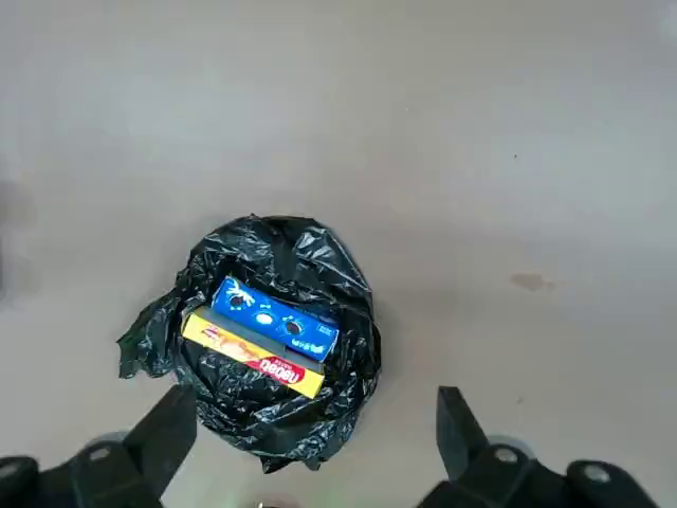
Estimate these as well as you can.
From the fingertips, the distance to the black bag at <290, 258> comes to 37 cm.
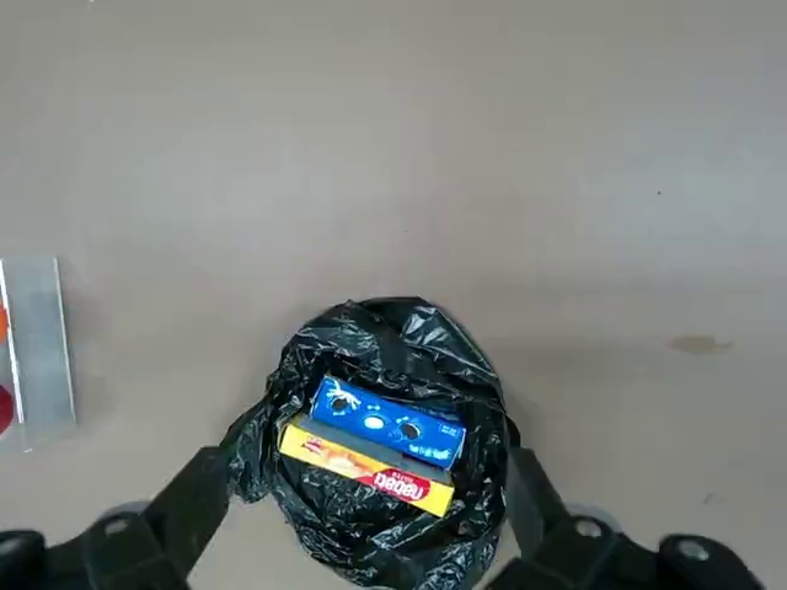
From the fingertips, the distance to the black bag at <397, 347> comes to 34 cm.
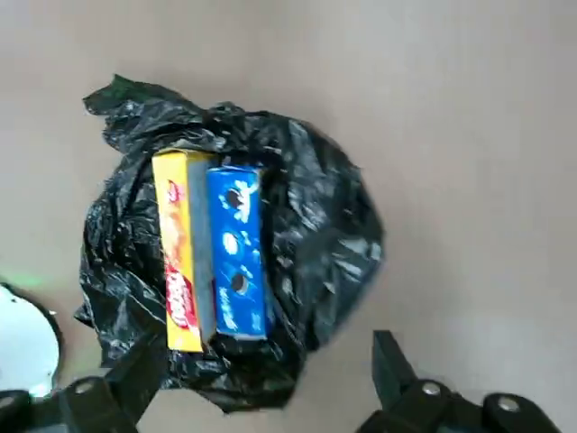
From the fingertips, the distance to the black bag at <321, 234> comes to 14 cm.
